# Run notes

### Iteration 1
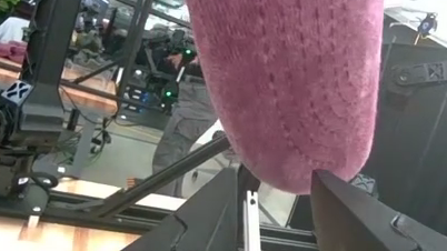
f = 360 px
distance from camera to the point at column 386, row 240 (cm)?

6.3

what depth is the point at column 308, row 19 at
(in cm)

9.5

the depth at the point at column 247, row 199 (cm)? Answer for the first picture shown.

61.0

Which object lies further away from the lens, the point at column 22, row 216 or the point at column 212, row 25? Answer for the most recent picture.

point at column 22, row 216


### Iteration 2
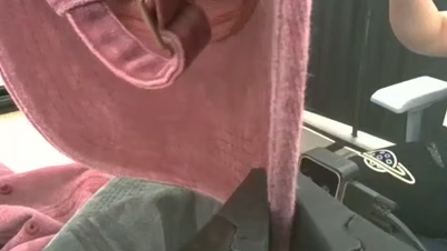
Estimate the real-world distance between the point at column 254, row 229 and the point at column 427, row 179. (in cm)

79.2

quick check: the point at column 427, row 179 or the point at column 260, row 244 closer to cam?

point at column 260, row 244

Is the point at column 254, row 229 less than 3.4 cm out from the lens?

no


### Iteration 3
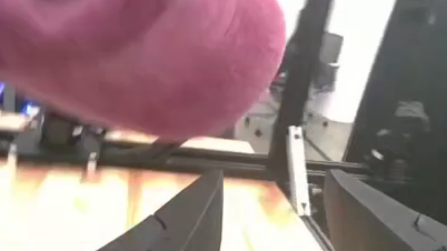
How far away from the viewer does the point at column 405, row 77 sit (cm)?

251.5

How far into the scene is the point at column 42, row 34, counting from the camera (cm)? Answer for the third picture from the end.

48.7

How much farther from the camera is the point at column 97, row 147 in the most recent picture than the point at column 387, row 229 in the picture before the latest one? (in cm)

29.8

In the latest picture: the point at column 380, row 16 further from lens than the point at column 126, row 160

yes

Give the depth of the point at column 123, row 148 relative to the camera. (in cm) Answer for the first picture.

332.7

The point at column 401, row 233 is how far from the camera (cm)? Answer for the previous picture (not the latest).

26.7

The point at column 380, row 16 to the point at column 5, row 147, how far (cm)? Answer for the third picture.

346.0

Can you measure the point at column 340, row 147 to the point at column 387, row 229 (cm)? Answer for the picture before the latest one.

193.3

